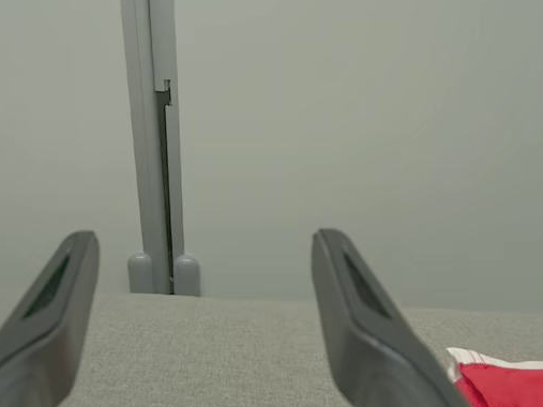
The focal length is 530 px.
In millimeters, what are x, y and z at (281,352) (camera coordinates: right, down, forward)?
(6, 105, 377)

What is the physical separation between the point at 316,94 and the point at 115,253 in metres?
0.369

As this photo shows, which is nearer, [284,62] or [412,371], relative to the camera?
[412,371]

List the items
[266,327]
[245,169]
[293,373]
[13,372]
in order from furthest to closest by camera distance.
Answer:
[245,169] → [266,327] → [293,373] → [13,372]

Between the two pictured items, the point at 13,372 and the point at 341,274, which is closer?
the point at 13,372

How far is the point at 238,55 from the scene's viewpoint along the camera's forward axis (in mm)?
662

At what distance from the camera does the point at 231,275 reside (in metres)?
0.776

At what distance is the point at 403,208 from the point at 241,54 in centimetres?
29.4

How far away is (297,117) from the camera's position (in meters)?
0.690

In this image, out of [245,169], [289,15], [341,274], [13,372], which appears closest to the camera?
[13,372]

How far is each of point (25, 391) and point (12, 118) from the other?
2.363ft

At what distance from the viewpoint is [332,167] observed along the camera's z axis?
71.2 centimetres

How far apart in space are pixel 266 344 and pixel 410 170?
0.398 m

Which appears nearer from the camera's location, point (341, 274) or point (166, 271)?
point (341, 274)

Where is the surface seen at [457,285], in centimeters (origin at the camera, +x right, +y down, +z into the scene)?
(25.3, 11.3, 76.9)

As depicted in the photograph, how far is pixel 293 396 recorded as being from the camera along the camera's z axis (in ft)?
1.089

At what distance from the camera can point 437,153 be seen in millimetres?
702

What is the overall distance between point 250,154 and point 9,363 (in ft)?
2.115

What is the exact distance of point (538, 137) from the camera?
0.691m

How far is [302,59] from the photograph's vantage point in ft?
2.177

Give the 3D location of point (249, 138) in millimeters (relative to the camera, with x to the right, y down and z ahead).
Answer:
(-31, -86, 701)

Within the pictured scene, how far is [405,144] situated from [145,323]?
0.432 meters

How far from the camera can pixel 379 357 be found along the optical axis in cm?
8.0
